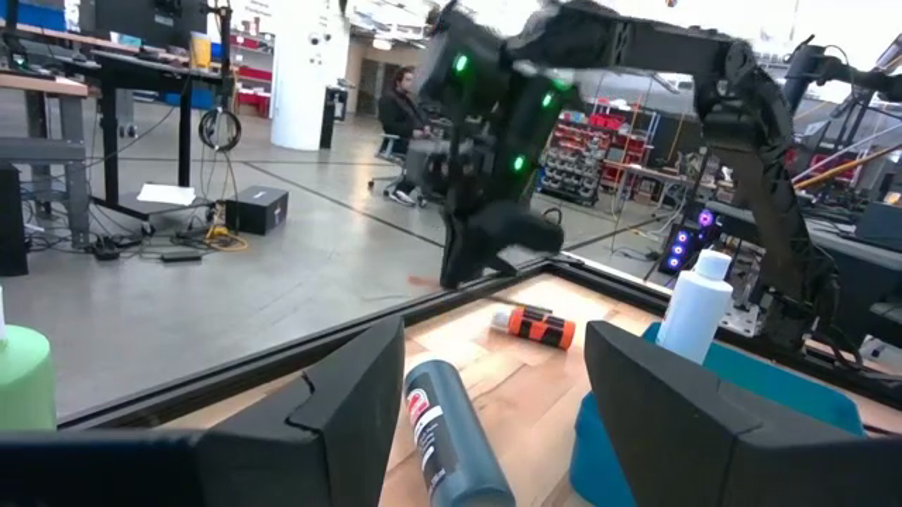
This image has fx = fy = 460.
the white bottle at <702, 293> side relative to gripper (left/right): right
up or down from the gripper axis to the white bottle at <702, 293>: down
